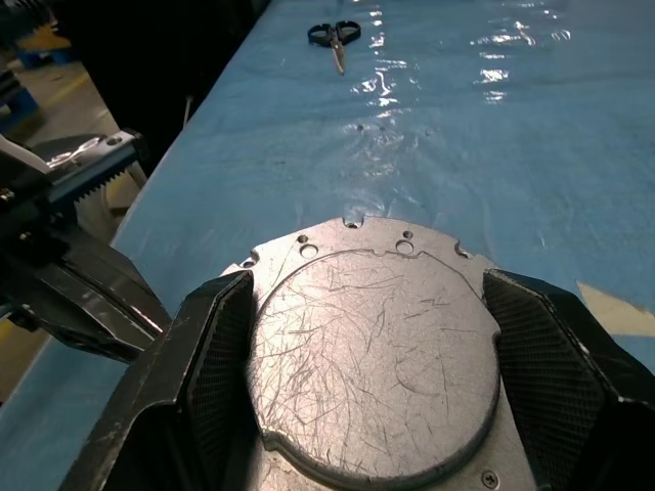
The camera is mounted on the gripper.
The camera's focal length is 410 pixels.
<question>Is it the case that point column 597, row 256 lies farther from the camera than the scratched grey metal lid seen at column 373, row 358?</question>
<answer>yes</answer>
<question>Hey, which is nearer the camera, point column 282, row 135 or point column 278, row 73?</question>
<answer>point column 282, row 135</answer>
<question>Point column 96, row 320 to the scratched grey metal lid seen at column 373, row 358, how far in millimetres?</question>
<answer>approximately 87 millimeters</answer>
